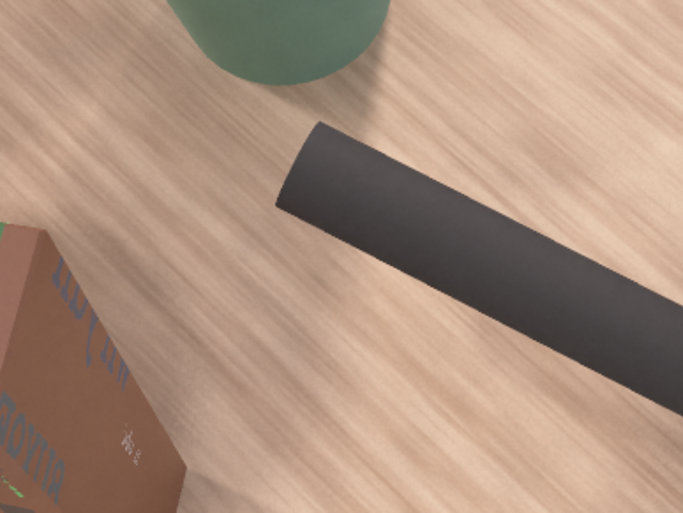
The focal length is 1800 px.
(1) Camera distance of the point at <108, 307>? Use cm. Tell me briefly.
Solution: About 46.9 centimetres from the camera.
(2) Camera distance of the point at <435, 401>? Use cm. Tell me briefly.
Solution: About 45.3 centimetres from the camera.
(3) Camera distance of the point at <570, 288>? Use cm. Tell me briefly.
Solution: About 39.5 centimetres from the camera.
